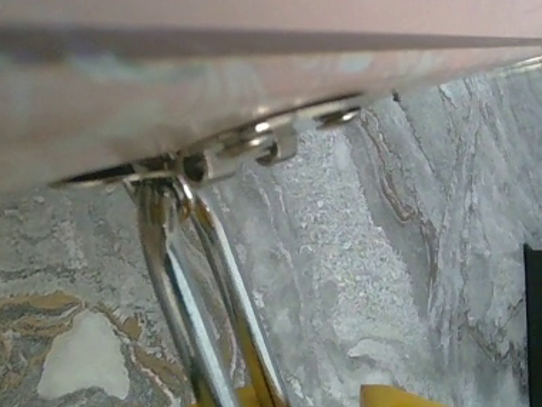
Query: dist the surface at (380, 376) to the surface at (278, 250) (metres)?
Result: 0.081
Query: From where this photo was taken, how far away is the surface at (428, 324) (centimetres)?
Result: 26.6
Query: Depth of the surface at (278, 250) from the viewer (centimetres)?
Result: 17.5
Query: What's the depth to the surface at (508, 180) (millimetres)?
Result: 429
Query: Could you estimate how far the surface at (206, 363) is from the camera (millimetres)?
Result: 61
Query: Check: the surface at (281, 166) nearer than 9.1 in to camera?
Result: Yes
